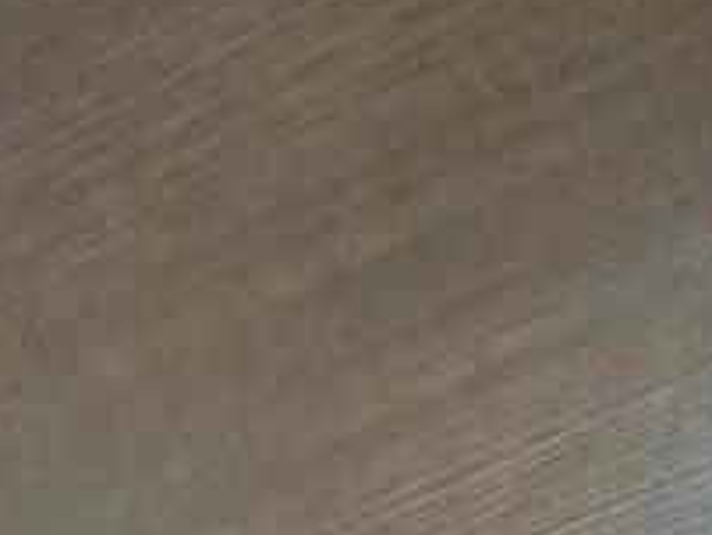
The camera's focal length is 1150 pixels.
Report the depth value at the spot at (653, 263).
about 0.313 metres
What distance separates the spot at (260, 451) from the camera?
about 0.328 metres
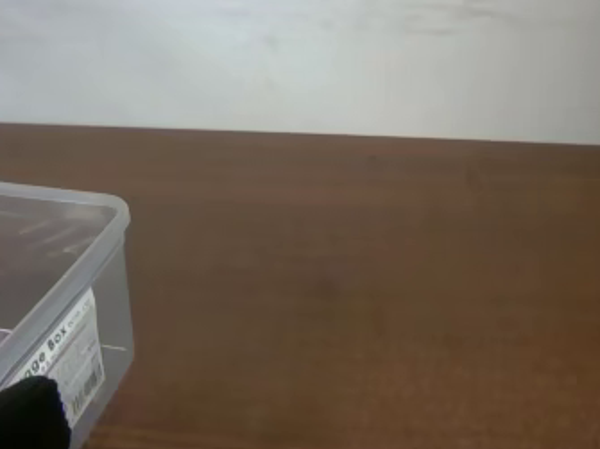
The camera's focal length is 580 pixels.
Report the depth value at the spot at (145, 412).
about 0.316 metres
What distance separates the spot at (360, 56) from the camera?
about 0.580 metres
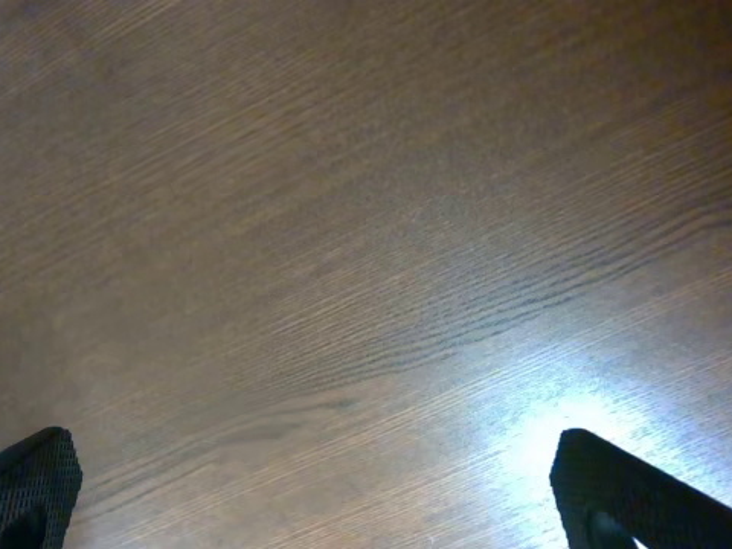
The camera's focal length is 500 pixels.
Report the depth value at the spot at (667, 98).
about 0.325 metres
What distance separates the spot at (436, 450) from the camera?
about 0.344 metres
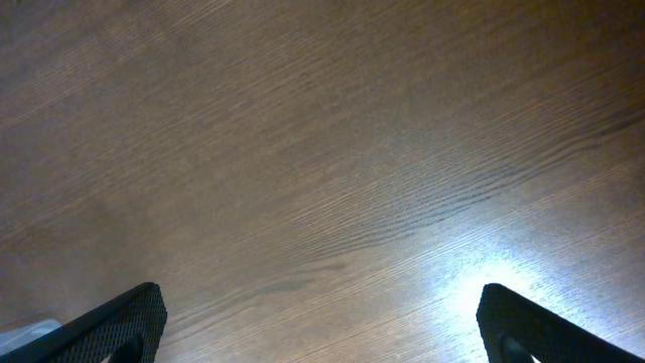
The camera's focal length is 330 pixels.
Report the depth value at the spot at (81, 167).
about 0.328 metres
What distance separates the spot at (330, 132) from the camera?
about 0.317 metres
